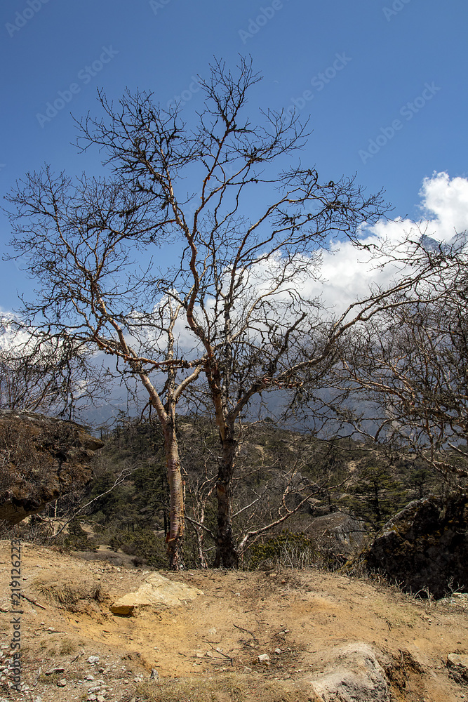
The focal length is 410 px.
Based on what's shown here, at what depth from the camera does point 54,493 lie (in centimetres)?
588

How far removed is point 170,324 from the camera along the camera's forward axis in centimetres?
820

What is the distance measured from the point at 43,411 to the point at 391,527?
607 centimetres

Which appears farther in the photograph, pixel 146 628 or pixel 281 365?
pixel 281 365

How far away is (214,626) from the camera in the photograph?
402 cm

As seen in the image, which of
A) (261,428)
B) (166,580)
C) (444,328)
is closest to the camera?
(166,580)

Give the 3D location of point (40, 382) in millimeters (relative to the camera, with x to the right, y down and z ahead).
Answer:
(-2994, 494, 6383)

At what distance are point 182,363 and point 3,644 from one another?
3.52m

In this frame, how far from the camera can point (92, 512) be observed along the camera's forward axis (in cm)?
2634

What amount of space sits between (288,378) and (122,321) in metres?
2.79

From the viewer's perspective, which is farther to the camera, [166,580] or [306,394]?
[306,394]

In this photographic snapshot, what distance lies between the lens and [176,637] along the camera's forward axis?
3824 millimetres

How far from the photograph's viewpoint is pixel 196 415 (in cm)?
742

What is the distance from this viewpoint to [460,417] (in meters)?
4.88

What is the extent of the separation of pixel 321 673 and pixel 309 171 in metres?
5.72

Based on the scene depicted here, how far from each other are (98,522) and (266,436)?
18.6 metres

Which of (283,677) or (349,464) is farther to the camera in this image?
(349,464)

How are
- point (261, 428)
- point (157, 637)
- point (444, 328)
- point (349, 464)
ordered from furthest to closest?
point (349, 464) > point (261, 428) > point (444, 328) > point (157, 637)

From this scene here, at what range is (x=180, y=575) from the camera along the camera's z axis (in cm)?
524

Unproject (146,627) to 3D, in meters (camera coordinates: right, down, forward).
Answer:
(-0.84, 2.65, 3.95)

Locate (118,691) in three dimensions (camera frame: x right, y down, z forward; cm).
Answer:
(-75, 219, 266)

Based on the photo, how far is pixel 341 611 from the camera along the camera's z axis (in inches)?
162

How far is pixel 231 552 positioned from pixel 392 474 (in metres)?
3.44
